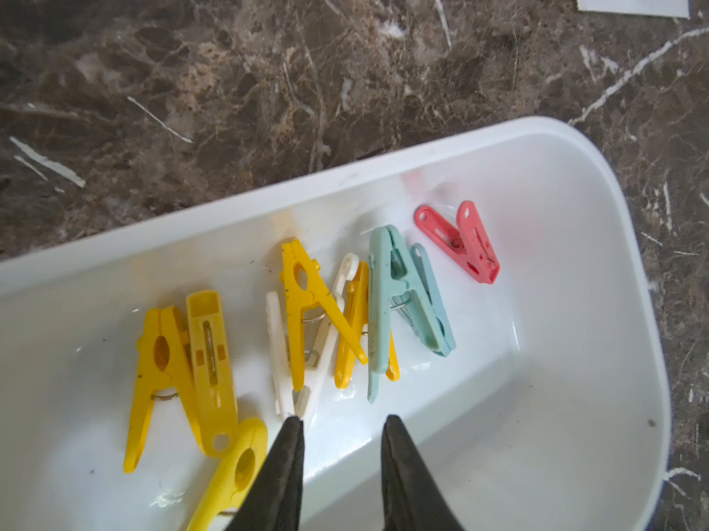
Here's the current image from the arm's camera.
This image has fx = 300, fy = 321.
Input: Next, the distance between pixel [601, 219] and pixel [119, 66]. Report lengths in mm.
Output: 208 millimetres
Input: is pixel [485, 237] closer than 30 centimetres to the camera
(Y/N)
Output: Y
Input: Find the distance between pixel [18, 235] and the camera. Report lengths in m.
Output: 0.102 metres
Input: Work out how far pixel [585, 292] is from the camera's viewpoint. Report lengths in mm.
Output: 149 millimetres
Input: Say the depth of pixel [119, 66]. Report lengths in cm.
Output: 11.5 centimetres
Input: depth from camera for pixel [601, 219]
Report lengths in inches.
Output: 5.2 inches
